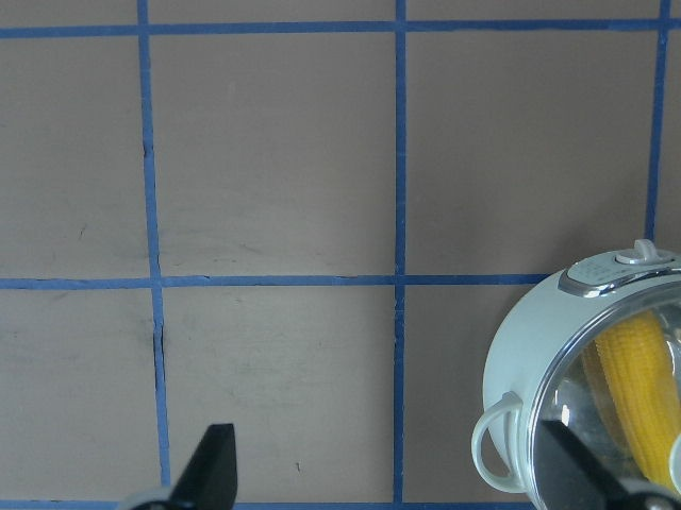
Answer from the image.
**Question:** What's the approach-axis offset to the lid at pixel 611,385 from the fingertips (cm)? Round it.
**Answer:** about 25 cm

**Question:** how far from the corn at pixel 632,350 are the gripper tips right now
(in cm) Round it.
**Answer:** about 32 cm

**Question:** Sideways distance, fingertips to the lid at pixel 611,385 (cm)? Round it.
**Answer:** 21 cm right

